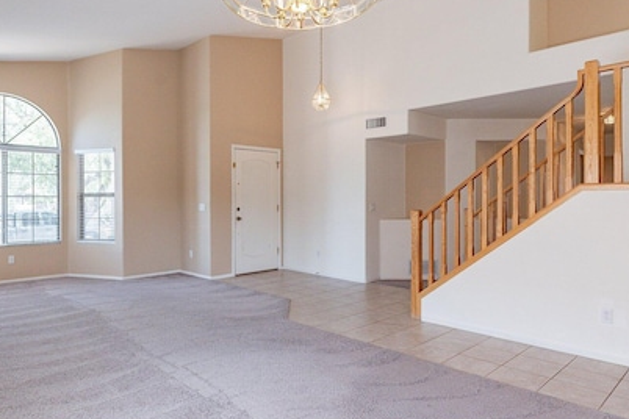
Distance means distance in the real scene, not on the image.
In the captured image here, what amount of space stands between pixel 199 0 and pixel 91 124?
299cm

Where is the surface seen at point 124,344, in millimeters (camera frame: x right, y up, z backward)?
(-1661, -1175, -4091)

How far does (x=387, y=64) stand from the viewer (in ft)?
20.6

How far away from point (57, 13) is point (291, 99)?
3.56 m

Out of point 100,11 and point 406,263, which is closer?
point 100,11

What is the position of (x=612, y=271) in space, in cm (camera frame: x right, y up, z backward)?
(225, -46, -375)

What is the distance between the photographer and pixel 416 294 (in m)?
4.97

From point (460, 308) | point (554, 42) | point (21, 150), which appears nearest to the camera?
point (460, 308)

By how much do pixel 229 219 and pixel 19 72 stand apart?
151 inches

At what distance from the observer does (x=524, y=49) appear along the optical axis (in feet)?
16.4

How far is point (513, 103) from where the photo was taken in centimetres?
579

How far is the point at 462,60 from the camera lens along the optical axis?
5.49 meters

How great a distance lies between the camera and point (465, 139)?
706 centimetres

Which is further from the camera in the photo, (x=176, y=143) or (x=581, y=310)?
(x=176, y=143)

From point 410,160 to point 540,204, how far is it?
6.42 ft

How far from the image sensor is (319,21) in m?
2.59

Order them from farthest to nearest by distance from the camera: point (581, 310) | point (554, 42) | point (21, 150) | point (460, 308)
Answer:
point (21, 150) → point (554, 42) → point (460, 308) → point (581, 310)

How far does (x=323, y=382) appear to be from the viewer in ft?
10.8

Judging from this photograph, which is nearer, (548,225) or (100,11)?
(548,225)

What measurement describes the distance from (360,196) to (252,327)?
276 centimetres

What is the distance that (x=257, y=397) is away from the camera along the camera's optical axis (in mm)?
3043

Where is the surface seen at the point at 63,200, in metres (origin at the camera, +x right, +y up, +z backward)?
(-3.99, 0.14, -7.35)

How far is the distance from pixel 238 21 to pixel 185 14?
0.73m
